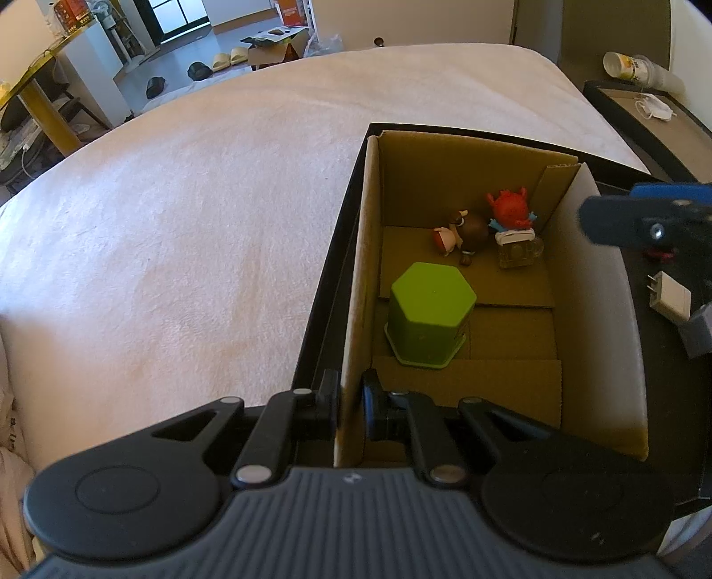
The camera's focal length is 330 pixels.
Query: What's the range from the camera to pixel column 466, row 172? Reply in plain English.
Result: Roughly 18.8 centimeters.
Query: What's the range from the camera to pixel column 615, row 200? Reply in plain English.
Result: Roughly 7.0 centimeters.
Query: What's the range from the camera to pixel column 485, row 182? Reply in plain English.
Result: Roughly 19.1 centimeters.
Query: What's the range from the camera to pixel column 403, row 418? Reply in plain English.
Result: Roughly 8.8 centimeters.
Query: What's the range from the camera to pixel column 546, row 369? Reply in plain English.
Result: Roughly 18.0 centimeters.
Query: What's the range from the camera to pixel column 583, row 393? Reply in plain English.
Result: Roughly 14.9 centimeters.
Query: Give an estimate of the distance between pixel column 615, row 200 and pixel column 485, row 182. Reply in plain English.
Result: Straight line: 13.0 centimeters.
